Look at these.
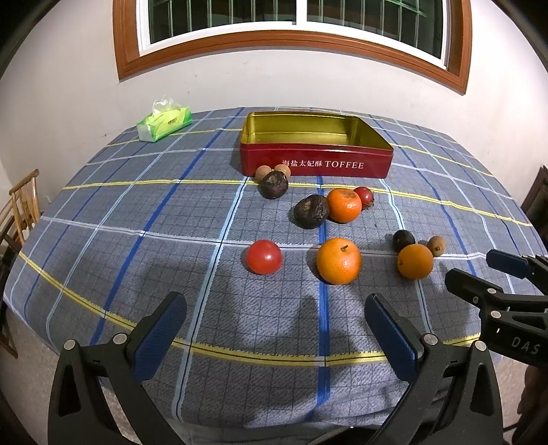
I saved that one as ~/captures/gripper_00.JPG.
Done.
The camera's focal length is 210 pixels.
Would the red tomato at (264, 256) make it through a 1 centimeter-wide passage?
no
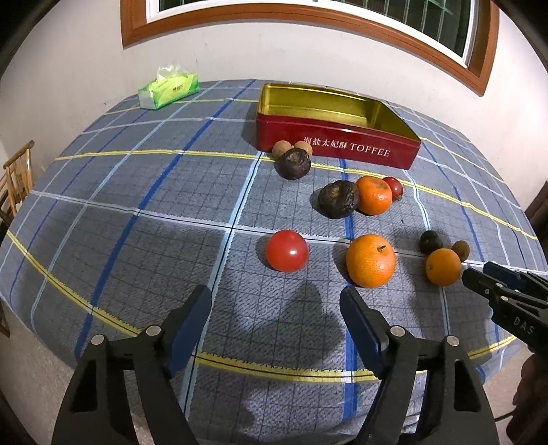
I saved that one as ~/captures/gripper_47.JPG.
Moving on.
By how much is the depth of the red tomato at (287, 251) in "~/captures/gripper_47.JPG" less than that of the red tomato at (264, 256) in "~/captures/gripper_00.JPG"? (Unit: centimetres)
3.1 centimeters
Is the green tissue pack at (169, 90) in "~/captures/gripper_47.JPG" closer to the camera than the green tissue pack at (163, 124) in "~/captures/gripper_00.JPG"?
yes
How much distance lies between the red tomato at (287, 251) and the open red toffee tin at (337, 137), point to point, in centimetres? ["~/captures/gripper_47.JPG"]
approximately 17.1 centimeters
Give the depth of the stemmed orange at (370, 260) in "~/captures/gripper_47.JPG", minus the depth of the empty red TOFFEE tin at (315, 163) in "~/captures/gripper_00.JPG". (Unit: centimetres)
-14.9 centimeters
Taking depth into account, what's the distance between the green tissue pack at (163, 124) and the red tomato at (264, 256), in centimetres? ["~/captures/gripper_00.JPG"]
approximately 46.5 centimeters
